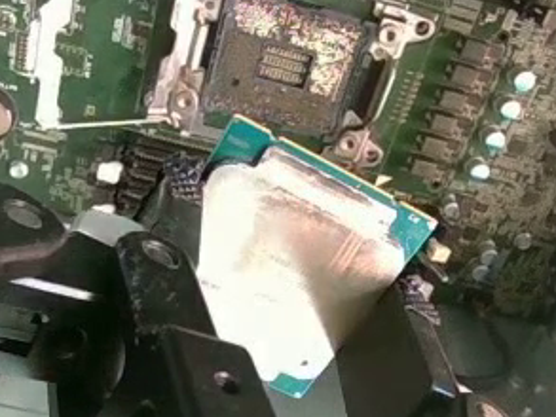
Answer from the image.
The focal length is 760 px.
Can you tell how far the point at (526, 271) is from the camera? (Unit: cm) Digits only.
35.9
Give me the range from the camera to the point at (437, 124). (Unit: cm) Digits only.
31.7
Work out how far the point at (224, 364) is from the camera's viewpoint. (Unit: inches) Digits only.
3.4
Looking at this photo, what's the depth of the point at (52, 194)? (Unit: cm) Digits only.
33.4
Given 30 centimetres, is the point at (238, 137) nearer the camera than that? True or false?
True.
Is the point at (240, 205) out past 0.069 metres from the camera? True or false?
True.
